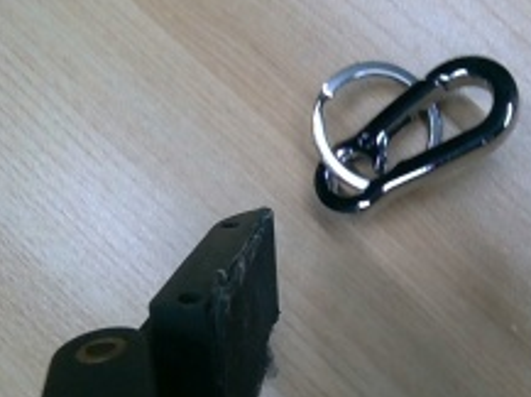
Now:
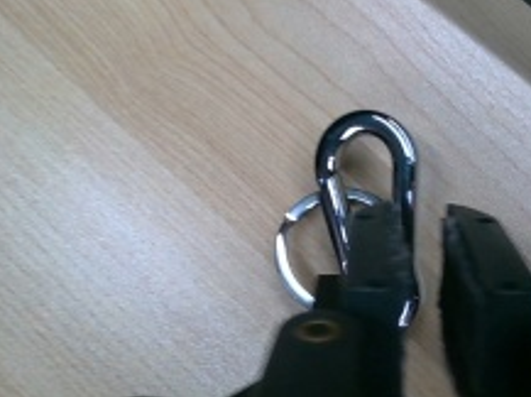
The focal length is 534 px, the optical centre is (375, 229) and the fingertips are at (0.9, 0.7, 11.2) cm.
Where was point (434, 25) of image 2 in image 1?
out of view
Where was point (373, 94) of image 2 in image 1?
[417, 2]
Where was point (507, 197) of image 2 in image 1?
out of view
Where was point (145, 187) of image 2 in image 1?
[189, 90]
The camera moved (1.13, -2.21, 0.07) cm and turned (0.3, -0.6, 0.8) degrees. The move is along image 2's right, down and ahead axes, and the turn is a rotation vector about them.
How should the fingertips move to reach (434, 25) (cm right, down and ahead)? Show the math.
Match in image 1: out of view, so can't triangulate
Depth by eye ≈ 13.0 cm
Right of the camera = (x − centre x) × depth ÷ focal length = (434 − 375) × 13.0 ÷ 534 = 1.4 cm
Down from the camera = (y − centre y) × depth ÷ focal length = (25 − 229) × 13.0 ÷ 534 = -5.0 cm
From the fingertips = (right, down, depth) − fingertips = (1.4, -5.0, 13.0) − (0.9, 0.7, 11.2) = (0.5, -5.7, 1.8) cm
Would closing now pinch that exact spot? no
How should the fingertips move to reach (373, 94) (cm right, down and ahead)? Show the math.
Match in image 1: (417, 2)
Lens distortion: small
Without the rotation = (417, 2) rotated by (-0.3, 0.6, -0.8) degrees = (419, 5)
Disparity in y = 5 − 94 = -89 px
Pixels from centre = 5 − 229 = -224 px
Depth = (focal length × move down − pixels from centre × move ahead) ÷ disparity = (534 × (-2.21) − (-224) × 0.07) ÷ (-89) = (-1180.14 − (-15.68)) ÷ (-89) = -1164.46 ÷ (-89) = 13.1 cm
Right of the camera = (x − centre x) × depth ÷ focal length = (373 − 375) × 13.1 ÷ 534 = 0.0 cm
Down from the camera = (y − centre y) × depth ÷ focal length = (94 − 229) × 13.1 ÷ 534 = -3.3 cm
From the fingertips = (right, down, depth) − fingertips = (0.0, -3.3, 13.1) − (0.9, 0.7, 11.2) = (-0.9, -4.0, 1.9) cm
Would closing now pinch that exact spot? no
